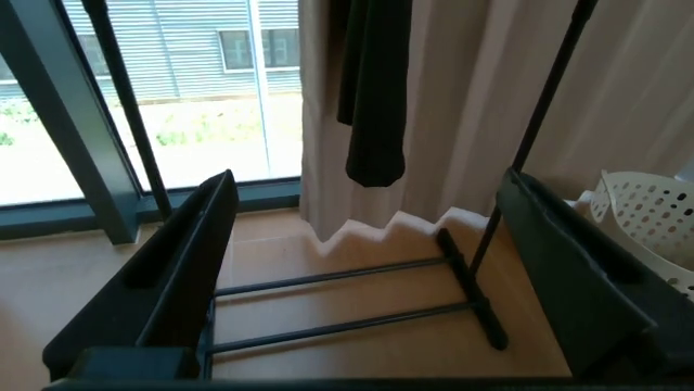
Checking: how far is the point at (79, 267) from my camera right now? No need to be exact. I'd say 1092 mm.
How far from the camera would you say the point at (583, 149) is? No need to be exact. The depth is 1036 mm.
Which sits further from the lens, the point at (182, 128) or the point at (268, 29)? I'd go with the point at (182, 128).
Is the point at (428, 225) nearer to the point the photo was taken from than the point at (410, 207)? Answer yes or no. no
how far is it the point at (182, 128) to the point at (268, 29)
No need to be exact. Roughly 441 mm.
The point at (540, 57) is how far from the camera? No need to be exact. Somewhere near 841 mm.
What's the spatial distance between the point at (79, 267) and the point at (410, 207)? No need to be exact. Looks like 1058 mm.
